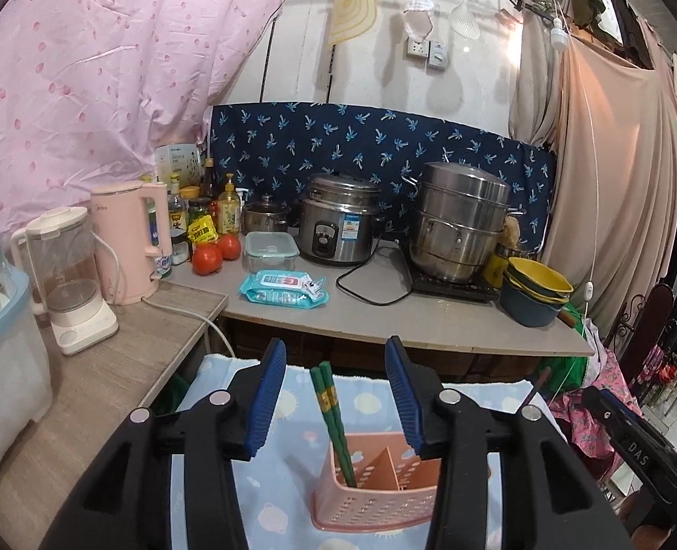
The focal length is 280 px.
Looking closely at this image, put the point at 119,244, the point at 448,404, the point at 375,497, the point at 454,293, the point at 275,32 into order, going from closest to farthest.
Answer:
the point at 448,404 < the point at 375,497 < the point at 119,244 < the point at 454,293 < the point at 275,32

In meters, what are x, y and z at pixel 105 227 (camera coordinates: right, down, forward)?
(-0.444, -0.089, 0.399)

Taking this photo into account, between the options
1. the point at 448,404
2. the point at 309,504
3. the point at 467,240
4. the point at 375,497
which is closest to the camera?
the point at 448,404

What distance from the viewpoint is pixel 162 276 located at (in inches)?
25.34

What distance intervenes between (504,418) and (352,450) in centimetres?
21.4

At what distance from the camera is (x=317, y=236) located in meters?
0.816

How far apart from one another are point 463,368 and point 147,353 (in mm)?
812

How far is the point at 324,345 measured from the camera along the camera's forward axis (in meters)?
0.694

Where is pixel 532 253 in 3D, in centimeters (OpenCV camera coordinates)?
(76.9, -8.1, 93.0)

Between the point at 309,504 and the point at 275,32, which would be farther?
the point at 275,32

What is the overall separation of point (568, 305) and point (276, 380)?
1.366 m

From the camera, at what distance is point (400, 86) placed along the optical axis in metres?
0.945

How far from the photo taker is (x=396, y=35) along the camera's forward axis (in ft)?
2.768

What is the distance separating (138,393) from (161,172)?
796 millimetres

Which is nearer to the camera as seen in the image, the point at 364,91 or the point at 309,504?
the point at 309,504

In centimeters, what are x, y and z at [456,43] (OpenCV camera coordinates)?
(51.5, -99.3, 82.8)

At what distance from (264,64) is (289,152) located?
0.450 m

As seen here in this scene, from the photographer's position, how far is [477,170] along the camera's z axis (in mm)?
671

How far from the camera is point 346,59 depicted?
91.2 centimetres

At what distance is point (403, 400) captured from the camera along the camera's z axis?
0.297ft

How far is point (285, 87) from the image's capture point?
976mm

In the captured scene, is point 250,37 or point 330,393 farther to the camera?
point 250,37

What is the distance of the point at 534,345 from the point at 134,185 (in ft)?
3.315
